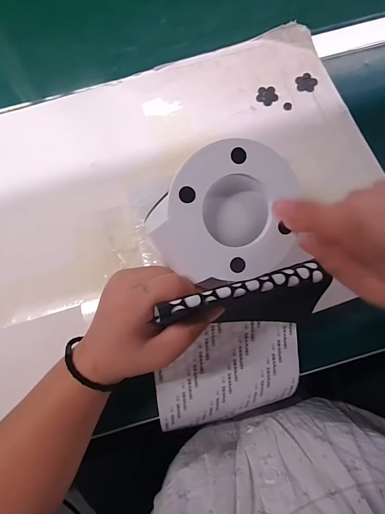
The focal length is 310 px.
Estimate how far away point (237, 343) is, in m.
0.203
